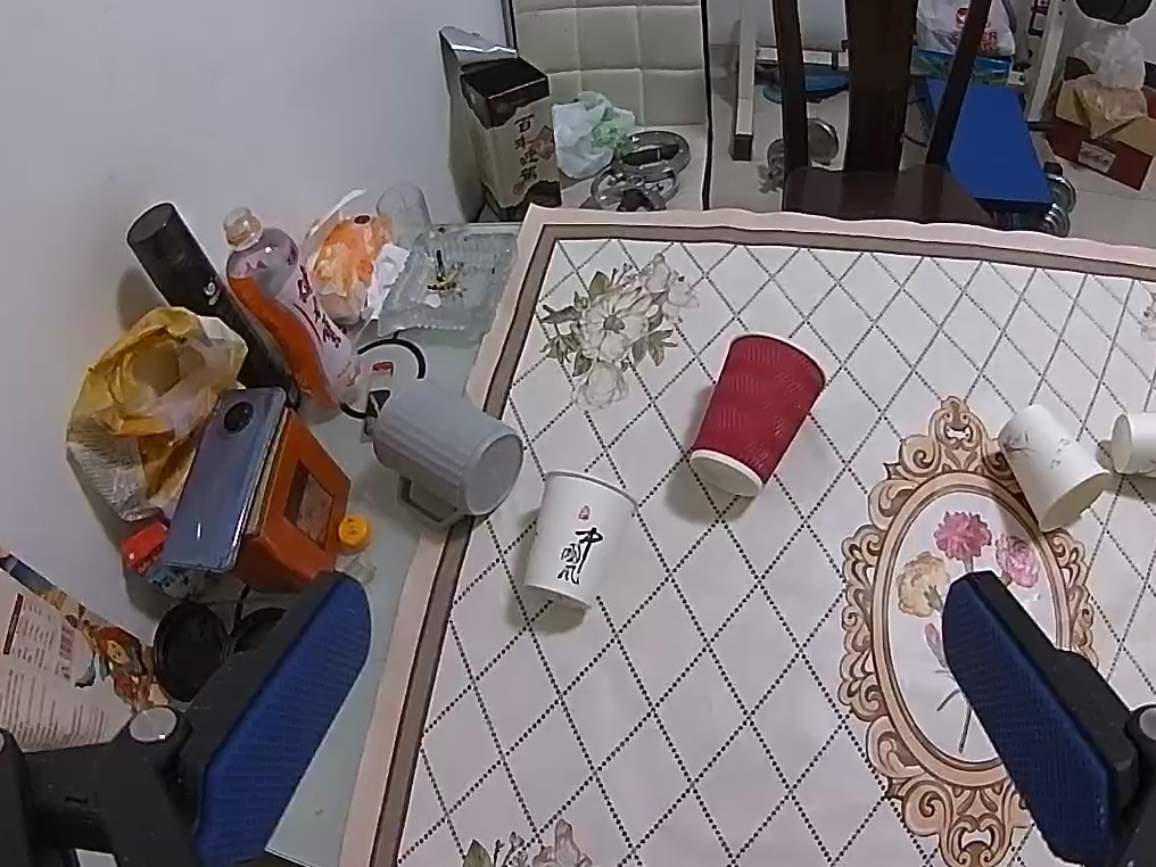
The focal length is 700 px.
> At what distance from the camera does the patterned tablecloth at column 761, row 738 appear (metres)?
Approx. 0.42 m.
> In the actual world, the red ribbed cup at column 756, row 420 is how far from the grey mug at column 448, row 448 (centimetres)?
Approx. 23 cm.
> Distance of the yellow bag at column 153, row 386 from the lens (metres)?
Approx. 0.45 m.
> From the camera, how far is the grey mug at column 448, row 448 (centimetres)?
Approx. 50 cm.
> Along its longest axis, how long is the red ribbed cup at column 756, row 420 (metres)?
Approx. 0.13 m.
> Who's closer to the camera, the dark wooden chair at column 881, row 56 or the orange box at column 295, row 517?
The orange box.
